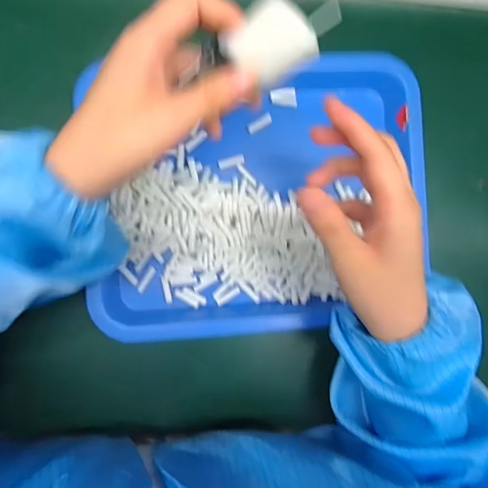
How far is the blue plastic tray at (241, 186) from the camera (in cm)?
34.5
